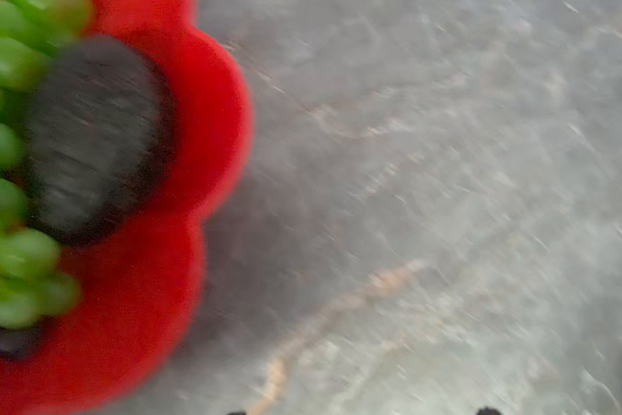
Input: How long is the dark pebbly avocado at (97, 126) from one end to the other?
Output: about 8.2 cm
Input: Find the distance between the dark pebbly avocado at (97, 126) and the camera.
Output: about 15.3 cm
